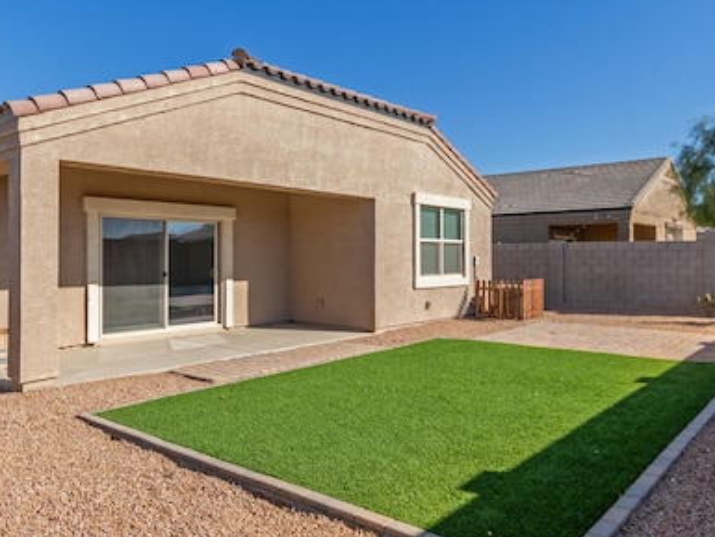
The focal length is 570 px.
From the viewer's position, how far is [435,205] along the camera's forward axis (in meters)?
14.6

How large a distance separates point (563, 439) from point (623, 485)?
111 cm

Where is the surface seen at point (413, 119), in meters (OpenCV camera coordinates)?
(1.34, -3.62, 13.87)

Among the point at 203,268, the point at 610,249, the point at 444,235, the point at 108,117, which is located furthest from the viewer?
the point at 610,249

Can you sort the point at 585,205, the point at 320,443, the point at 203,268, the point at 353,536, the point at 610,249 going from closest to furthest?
the point at 353,536 < the point at 320,443 < the point at 203,268 < the point at 610,249 < the point at 585,205

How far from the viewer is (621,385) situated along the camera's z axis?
7860 mm

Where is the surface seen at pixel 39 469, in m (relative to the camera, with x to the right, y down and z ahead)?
(-2.83, 1.78, 4.94)

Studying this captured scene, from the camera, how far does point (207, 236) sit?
1252 cm

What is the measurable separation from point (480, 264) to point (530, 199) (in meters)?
13.3

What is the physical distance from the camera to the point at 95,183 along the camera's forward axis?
10.6 m

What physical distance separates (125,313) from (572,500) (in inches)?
371

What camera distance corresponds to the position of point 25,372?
24.1 ft

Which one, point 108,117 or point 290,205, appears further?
point 290,205

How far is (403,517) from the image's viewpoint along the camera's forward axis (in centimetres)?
389

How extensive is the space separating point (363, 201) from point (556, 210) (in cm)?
1615

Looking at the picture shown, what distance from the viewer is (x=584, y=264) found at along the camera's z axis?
1910cm

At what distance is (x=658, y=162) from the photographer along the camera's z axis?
2821cm

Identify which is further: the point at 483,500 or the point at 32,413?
the point at 32,413

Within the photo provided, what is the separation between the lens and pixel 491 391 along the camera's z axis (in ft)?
24.7

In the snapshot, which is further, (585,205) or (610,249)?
(585,205)

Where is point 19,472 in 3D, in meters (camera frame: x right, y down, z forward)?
(-2.96, 1.79, 4.85)

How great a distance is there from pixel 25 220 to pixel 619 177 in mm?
26844

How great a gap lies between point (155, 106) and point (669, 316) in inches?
581
